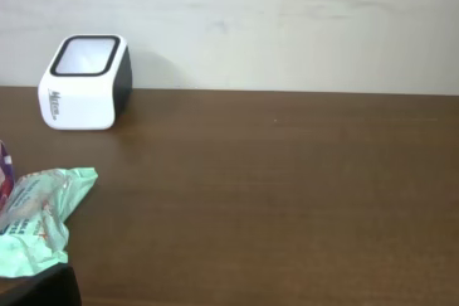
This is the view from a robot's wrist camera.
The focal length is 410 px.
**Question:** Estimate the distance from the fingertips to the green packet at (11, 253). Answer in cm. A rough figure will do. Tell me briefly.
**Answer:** Looks like 28 centimeters.

